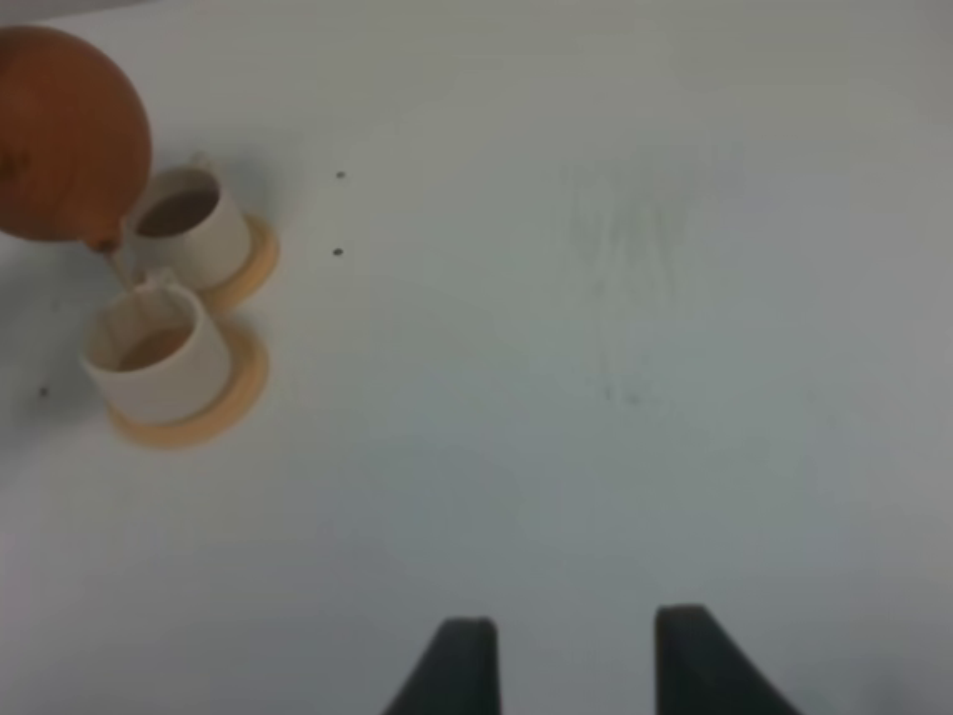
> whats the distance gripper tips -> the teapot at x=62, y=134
37.0 cm
